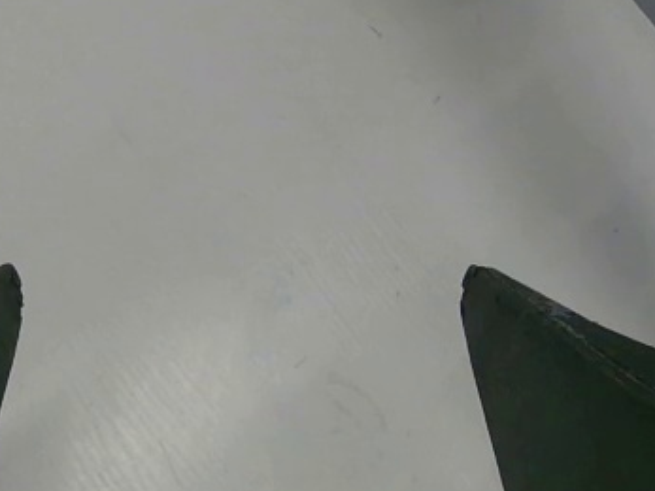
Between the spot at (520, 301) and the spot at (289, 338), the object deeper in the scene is the spot at (289, 338).
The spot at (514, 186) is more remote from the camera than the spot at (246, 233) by 11.6 cm.
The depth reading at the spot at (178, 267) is 42.2 cm.
